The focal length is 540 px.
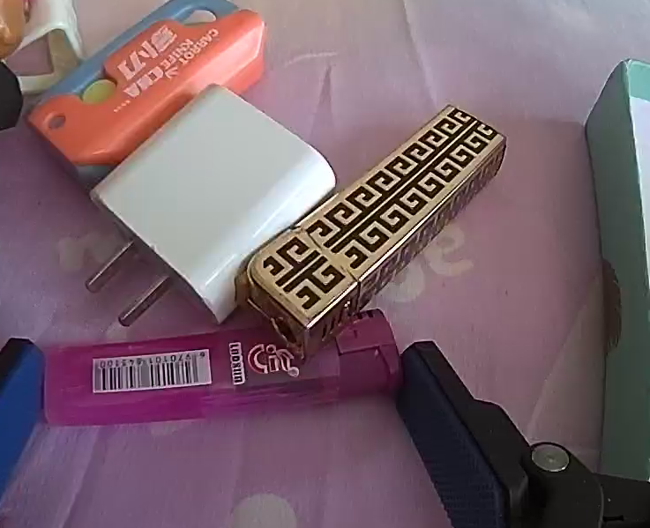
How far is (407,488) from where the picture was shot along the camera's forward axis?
0.113m

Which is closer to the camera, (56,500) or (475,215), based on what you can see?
(56,500)

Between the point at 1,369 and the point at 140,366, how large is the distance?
0.031 meters

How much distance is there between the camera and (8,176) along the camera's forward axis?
0.445 ft

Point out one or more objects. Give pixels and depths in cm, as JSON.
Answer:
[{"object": "pink lighter", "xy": [220, 375], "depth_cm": 11.2}, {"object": "teal-rimmed box", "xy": [616, 195], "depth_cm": 13.1}, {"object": "orange utility knife", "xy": [153, 80], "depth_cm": 13.1}, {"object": "gold patterned case", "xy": [383, 226], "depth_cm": 11.9}, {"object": "white charger", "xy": [220, 208], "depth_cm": 11.4}]

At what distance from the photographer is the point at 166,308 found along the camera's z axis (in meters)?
0.125

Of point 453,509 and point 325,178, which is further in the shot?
point 325,178

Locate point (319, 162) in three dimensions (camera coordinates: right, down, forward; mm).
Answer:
(-1, -23, 120)

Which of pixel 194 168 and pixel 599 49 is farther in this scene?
pixel 599 49

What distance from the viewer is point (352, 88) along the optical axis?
159 millimetres

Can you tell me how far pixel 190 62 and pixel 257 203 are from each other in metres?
0.050

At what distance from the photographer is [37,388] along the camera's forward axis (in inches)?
3.96

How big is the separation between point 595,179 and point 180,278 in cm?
12.4

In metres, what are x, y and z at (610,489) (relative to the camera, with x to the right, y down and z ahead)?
(0.049, 0.038, 0.077)

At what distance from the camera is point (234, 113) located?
12.2 cm

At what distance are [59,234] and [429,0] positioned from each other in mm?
151

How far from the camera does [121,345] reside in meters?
0.115

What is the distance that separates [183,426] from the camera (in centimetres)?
11.5
